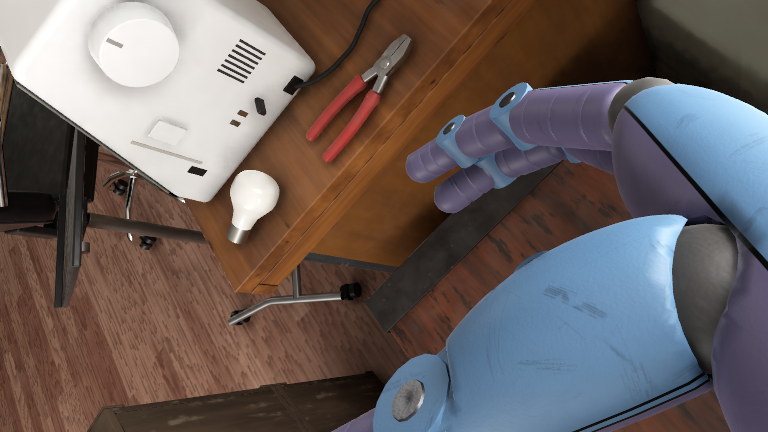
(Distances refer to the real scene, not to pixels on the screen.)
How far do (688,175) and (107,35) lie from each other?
53.0 cm

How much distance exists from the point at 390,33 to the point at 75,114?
1.163ft

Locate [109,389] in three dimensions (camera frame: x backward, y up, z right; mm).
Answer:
(-2145, -666, -1054)

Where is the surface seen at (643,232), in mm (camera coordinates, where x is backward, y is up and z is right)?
(-84, -2, 39)

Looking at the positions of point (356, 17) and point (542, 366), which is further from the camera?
point (356, 17)

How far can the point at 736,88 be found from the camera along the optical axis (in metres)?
0.797

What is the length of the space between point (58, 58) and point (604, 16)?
693 millimetres

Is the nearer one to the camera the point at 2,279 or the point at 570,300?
the point at 570,300

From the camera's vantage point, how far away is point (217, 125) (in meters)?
0.684

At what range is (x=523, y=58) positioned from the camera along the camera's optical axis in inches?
29.88

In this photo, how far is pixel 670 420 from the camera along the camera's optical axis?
0.654 m

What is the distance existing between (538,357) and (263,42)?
2.009ft

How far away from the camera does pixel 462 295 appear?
815 mm

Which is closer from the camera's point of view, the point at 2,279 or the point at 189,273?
the point at 189,273

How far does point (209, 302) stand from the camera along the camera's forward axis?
1936 millimetres

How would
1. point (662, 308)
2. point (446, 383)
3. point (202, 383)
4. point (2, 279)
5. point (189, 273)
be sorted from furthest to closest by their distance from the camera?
point (2, 279)
point (189, 273)
point (202, 383)
point (446, 383)
point (662, 308)

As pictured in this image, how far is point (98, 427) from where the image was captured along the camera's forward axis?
0.886 metres

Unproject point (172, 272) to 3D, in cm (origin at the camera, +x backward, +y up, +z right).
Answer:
(-206.2, -20.9, -78.1)

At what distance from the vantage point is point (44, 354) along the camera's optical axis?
2414mm

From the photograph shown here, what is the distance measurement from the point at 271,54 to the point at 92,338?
202.9 cm

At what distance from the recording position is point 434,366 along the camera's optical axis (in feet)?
0.355

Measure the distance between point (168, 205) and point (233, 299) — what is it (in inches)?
20.51

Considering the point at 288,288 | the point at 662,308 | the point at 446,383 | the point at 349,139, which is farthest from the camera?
the point at 288,288
